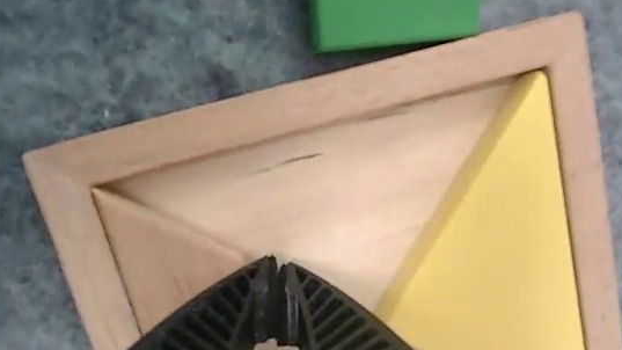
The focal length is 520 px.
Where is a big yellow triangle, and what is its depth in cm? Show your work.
Pixel: (500, 285)
Edges: (395, 279), (572, 254)
Size in the image = √((572 - 395)² + (279 - 254)²) = 179 px
Actual size ≈ 4.3 cm
Depth = focal length · actual size / size in the image = 520 · 4.3 / 179 = 12.5 cm
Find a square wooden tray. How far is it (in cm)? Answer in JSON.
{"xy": [293, 106], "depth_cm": 11.3}
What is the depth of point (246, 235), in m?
0.12
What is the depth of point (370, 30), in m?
0.11
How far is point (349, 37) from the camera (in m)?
0.11
